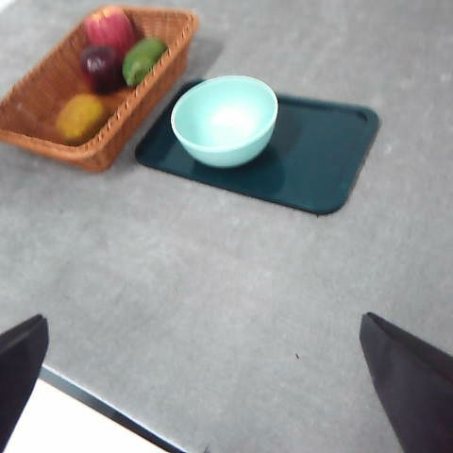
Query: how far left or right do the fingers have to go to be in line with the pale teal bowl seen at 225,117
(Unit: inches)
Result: 1.0 in to the right, approximately.
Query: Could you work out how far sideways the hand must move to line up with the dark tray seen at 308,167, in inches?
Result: 4.6 in to the right, approximately.
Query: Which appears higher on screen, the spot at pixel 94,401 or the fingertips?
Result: In the camera image, the fingertips appear higher than the spot at pixel 94,401.
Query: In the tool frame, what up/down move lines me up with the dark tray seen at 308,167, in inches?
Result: Move the gripper 1.6 in down.
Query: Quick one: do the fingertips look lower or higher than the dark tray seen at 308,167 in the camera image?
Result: The fingertips are lower in the camera image.
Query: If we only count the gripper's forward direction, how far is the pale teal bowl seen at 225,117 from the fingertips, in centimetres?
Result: 43.1 cm in the pointing direction.
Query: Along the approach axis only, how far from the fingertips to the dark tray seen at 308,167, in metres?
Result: Around 0.363 m forward.
